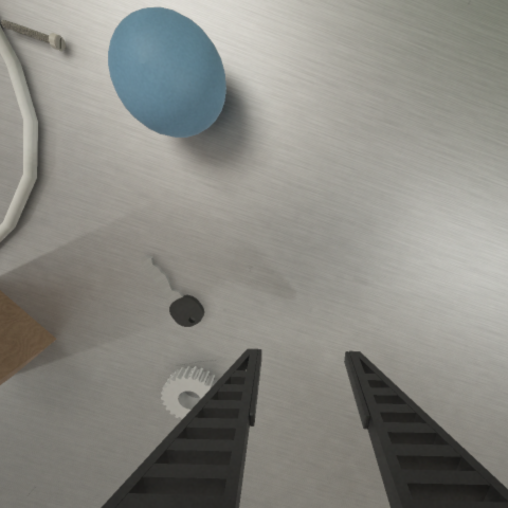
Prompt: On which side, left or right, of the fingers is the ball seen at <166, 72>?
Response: left

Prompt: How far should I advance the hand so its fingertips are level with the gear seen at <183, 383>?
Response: 1.1 in

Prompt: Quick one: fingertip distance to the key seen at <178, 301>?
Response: 3.0 in

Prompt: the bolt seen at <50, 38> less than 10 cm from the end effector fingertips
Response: no

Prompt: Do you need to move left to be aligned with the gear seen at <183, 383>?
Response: yes

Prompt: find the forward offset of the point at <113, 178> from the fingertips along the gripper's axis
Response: 1.7 in

